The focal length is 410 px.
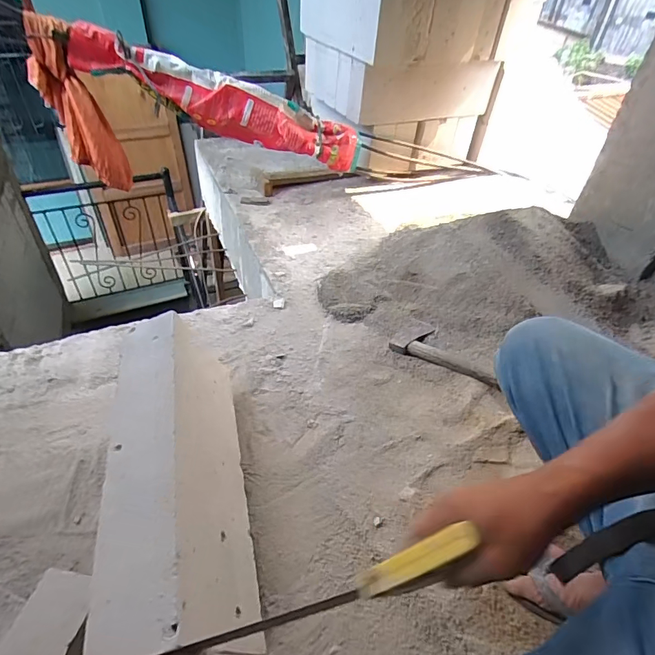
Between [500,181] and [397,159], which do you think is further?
[500,181]

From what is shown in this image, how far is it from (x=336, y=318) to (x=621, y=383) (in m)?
0.656

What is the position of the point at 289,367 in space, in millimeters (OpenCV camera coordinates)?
(-84, 89, 923)

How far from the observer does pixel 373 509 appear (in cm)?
69.1

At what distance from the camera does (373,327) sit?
1021 mm

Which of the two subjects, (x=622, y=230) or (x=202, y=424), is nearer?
(x=202, y=424)

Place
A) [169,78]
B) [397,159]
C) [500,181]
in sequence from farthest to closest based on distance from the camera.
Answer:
1. [500,181]
2. [397,159]
3. [169,78]

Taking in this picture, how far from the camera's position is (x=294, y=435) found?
2.600 feet

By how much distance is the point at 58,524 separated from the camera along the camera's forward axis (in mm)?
656

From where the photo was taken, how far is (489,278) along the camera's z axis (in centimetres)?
102.2

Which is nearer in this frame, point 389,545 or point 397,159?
point 389,545

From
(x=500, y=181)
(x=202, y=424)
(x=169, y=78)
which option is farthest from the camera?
(x=500, y=181)

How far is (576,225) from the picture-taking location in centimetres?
133.1

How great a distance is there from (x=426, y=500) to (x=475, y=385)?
0.262 meters

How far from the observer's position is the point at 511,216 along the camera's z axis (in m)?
1.142

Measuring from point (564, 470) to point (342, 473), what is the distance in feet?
1.524

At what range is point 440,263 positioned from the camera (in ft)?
3.608

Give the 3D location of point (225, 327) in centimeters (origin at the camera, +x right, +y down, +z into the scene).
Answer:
(-25.0, 0.1, 101.1)

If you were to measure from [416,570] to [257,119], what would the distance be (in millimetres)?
1300

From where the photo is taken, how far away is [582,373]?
1.664 ft

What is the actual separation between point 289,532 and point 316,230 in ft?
3.115

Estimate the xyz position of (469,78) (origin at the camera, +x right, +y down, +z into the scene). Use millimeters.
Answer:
(513, -897, 1491)

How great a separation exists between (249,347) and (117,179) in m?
0.773
